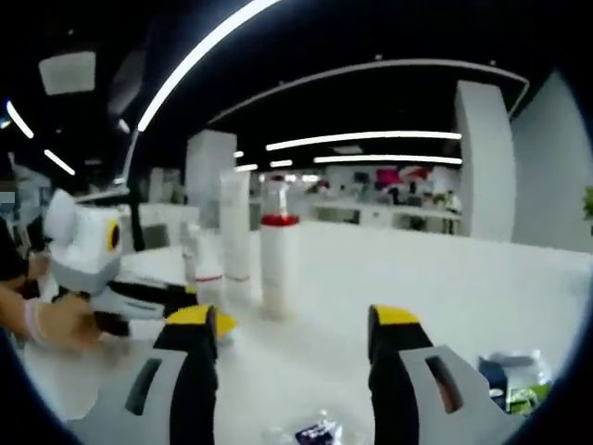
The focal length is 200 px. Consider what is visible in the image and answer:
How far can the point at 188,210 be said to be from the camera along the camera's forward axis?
71.96 inches

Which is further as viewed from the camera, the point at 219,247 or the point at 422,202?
the point at 422,202

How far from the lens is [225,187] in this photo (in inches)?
10.10

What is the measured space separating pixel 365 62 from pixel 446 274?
2672 millimetres

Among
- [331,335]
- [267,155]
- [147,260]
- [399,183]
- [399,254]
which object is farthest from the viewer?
[267,155]

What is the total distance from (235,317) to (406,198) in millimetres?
4163

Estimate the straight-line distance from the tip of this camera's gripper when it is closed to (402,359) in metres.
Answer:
0.08

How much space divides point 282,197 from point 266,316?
0.530 feet

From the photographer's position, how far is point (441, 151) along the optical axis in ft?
11.81

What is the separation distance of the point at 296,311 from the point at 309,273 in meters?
0.15

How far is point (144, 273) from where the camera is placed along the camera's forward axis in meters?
0.32

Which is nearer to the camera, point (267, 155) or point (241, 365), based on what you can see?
point (241, 365)

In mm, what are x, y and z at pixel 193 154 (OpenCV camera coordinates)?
(-2270, -1515, 3818)

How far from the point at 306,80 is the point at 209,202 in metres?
2.99

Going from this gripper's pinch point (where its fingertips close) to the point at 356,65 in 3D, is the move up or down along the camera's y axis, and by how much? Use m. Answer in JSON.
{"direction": "up", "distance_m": 2.106}

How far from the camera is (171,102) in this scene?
273.8 cm

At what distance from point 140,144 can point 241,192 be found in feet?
17.37

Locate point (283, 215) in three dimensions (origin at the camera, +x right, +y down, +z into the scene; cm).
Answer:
(-1.2, -0.7, 21.7)

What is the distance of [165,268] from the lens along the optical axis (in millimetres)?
371

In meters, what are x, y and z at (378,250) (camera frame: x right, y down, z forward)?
(0.257, 0.088, 0.559)

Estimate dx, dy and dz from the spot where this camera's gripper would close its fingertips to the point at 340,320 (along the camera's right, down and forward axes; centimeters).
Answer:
(5.2, 7.9, 11.2)

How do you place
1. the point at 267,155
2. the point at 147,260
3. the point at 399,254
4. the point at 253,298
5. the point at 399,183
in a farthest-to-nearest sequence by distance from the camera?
1. the point at 267,155
2. the point at 399,183
3. the point at 399,254
4. the point at 147,260
5. the point at 253,298

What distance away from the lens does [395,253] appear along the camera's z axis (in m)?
0.53

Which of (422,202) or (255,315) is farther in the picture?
(422,202)

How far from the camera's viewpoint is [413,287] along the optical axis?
1.020 ft

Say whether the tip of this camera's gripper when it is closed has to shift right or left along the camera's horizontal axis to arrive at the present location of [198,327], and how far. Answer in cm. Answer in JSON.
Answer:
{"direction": "left", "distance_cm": 5.6}

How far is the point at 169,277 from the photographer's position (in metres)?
0.33
